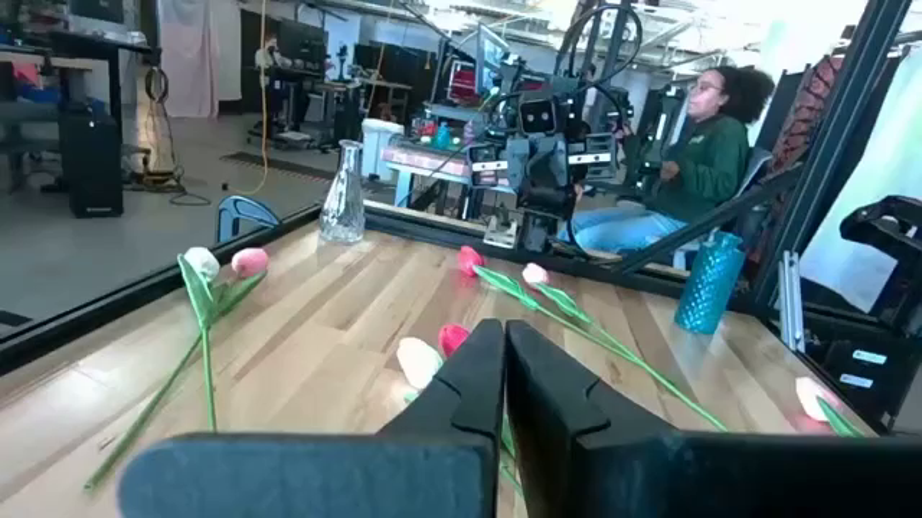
- Which ways, and how much each, should the gripper shift so its fingertips land on the stem seen at (139,425)? [mm]
- Left by 225 mm, down by 149 mm, forward by 152 mm
- Does aligning the hand with the green leaf seen at (196,285) involve moving right?
- No
- Along the direction of approach, how far does the green leaf seen at (196,285) lie ahead of the tips? [mm]
- ~292 mm
